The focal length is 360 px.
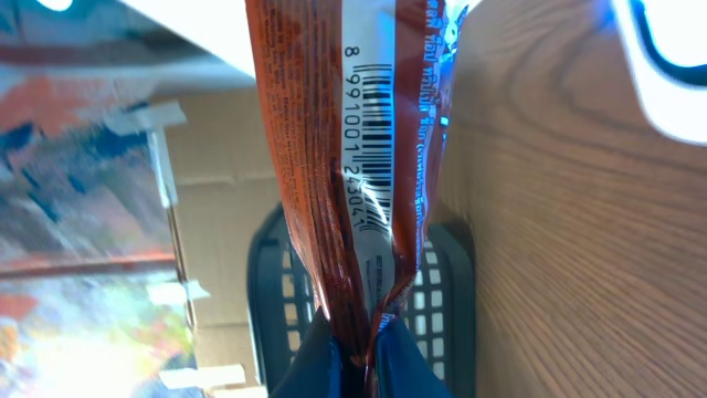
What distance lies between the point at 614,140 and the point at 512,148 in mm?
129

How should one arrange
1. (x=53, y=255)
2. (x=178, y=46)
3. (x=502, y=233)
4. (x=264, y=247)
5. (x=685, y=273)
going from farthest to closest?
(x=53, y=255)
(x=178, y=46)
(x=264, y=247)
(x=502, y=233)
(x=685, y=273)

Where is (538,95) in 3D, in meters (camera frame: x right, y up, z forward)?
(0.148, 0.080, 0.280)

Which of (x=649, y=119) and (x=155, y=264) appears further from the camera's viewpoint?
(x=155, y=264)

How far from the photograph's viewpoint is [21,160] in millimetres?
865

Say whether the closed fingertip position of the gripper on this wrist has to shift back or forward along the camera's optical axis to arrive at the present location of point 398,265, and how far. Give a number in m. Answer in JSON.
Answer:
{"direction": "back", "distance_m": 0.019}

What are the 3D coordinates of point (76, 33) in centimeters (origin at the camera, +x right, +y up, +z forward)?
(-64.0, 38.3, 83.0)

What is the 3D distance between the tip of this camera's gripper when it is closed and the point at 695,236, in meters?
0.17

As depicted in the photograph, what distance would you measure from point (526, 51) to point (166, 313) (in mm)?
1031

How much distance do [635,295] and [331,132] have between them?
215 millimetres

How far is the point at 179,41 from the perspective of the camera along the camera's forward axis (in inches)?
32.88

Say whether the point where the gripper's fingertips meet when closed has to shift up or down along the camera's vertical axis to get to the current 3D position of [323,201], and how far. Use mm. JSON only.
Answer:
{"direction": "up", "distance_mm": 34}

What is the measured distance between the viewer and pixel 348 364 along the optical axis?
0.235ft

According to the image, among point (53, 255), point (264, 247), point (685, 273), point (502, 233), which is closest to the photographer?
point (685, 273)

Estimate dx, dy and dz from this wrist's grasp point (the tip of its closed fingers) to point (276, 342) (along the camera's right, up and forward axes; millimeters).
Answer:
(-91, -144, 347)

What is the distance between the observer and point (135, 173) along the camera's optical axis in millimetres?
873

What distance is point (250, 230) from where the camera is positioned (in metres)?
0.90

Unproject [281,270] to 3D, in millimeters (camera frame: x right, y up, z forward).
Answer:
(-85, -90, 444)

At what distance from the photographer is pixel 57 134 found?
2.800 ft

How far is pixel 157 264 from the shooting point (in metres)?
0.95

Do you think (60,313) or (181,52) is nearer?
(181,52)

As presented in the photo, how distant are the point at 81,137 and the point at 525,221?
3.220ft

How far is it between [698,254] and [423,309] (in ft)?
1.06

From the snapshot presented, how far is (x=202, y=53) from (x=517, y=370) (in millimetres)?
868

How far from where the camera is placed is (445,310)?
459 millimetres

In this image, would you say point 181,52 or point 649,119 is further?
point 181,52

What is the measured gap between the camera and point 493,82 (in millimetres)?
359
